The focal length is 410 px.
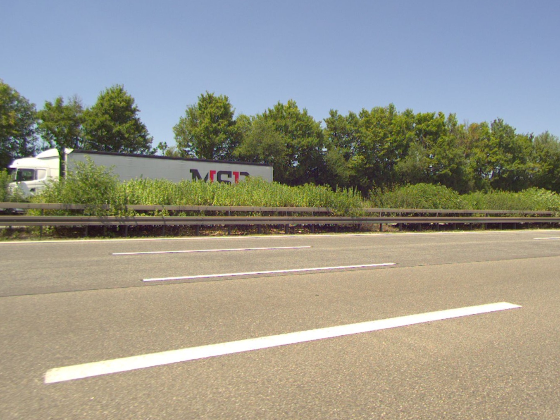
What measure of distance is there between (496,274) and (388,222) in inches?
542

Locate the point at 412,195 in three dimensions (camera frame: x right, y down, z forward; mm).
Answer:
(7319, -768, 22351)

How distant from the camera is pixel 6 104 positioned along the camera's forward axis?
34.3 meters

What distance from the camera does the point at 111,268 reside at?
8.20 meters

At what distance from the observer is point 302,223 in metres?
20.0

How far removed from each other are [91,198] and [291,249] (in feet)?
25.1

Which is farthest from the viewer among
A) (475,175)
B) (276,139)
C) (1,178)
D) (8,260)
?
(475,175)

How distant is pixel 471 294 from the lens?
21.3 feet

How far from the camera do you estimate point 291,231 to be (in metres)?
17.1

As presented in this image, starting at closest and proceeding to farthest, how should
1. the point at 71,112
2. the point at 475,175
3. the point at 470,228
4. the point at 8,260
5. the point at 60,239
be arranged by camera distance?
the point at 8,260, the point at 60,239, the point at 470,228, the point at 71,112, the point at 475,175

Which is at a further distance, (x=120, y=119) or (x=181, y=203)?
(x=120, y=119)

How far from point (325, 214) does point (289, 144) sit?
25.5 metres

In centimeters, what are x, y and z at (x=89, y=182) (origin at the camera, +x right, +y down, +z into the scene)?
(-683, -96, 1470)

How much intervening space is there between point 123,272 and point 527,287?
7.43 metres

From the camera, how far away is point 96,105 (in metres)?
35.3

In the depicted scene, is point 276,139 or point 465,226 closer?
point 465,226

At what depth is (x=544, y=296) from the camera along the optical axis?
21.5ft

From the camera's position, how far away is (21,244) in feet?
36.8

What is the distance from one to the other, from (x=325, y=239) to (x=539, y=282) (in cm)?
759

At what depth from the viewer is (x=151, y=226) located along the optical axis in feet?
54.7

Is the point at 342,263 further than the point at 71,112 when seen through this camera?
No

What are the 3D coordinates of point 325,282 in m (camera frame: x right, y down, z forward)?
(0.81, 1.25, 7.35)

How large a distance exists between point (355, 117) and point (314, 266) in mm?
42919
